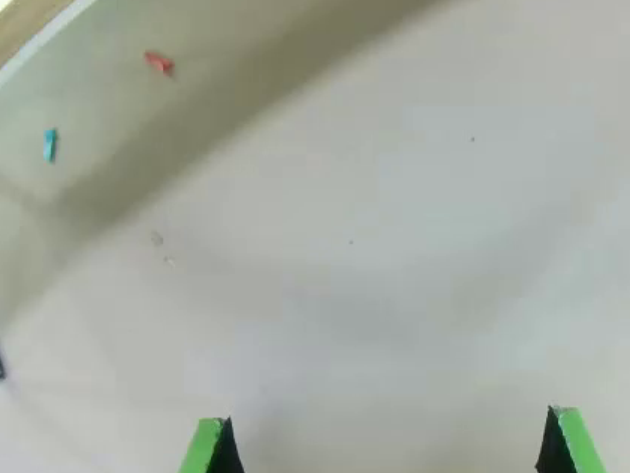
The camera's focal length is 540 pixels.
Question: What's the camera's distance to the point at <436, 367>? Report lengths in cm. A rough figure will do. Answer in JSON.
Answer: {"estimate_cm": 23}

Question: what depth is the point at <527, 54> at
Report lengths in cm. A rough figure will do. Answer in JSON.
Answer: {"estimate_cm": 24}

Question: Any idea how far the point at <98, 163> is from the point at <499, 283>? Report lengths in cm. A rough figure will do. Answer in JSON.
Answer: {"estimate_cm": 22}

Question: How far is the point at <123, 63> from me, looking through this camera? Report lengths in cm. A rough figure will do. Answer in JSON.
Answer: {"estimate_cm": 29}

Question: Quick check: how far is the point at <527, 54> from the point at <312, 195>? Report lengths in cm. A rough figure will do. Answer in JSON.
Answer: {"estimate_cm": 12}

